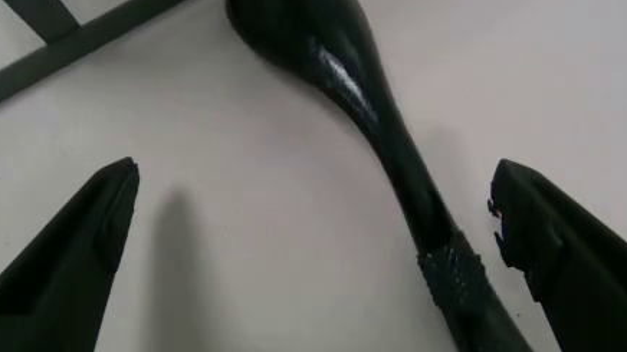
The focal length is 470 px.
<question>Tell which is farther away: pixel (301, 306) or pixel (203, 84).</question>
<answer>pixel (203, 84)</answer>
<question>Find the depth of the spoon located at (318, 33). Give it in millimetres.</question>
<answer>142 mm</answer>
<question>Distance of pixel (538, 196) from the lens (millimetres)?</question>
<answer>106 mm</answer>
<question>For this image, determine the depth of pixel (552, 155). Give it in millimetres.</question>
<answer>162 mm</answer>
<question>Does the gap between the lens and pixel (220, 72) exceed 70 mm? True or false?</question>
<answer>true</answer>
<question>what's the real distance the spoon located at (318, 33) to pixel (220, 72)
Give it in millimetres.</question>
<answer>40 mm</answer>
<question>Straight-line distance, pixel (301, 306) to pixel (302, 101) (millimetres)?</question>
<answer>68 mm</answer>
